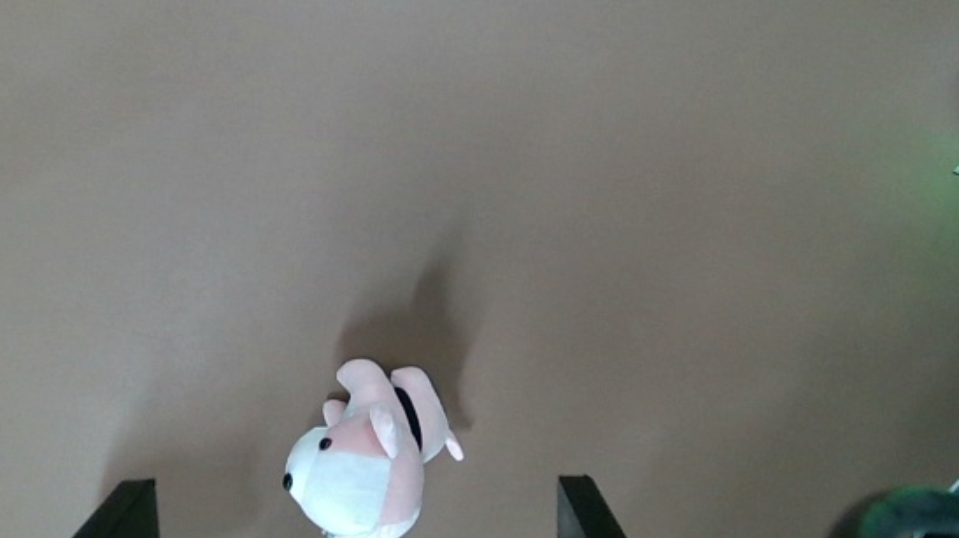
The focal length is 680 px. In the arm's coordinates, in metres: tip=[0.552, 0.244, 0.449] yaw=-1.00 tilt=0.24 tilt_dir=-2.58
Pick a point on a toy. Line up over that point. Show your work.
Toy: at (353, 470)
Spot straight below the gripper: (384, 128)
Gap right in the image ≈ -0.028 m
Gap up in the image ≈ -0.239 m
Image right, in the arm's axes = (cos(yaw), sin(yaw)) = (cos(-1.00), sin(-1.00)) = (0.540, -0.841)
Image up, in the arm's axes = (-sin(yaw), cos(yaw)) = (0.841, 0.540)
Move = gap right · image right + gap up · image up = -0.028 · (0.540, -0.841) + (-0.239) · (0.841, 0.540) = (-0.216, -0.106) m
Target = tip + move = (0.552, 0.244) + (-0.216, -0.106) = (0.336, 0.138) m
Distance to move = √((-0.216)² + (-0.106)²) = 0.241 m
Lined up to begin with (within 0.02 m)? 0.241 ≥ 0.02, so no
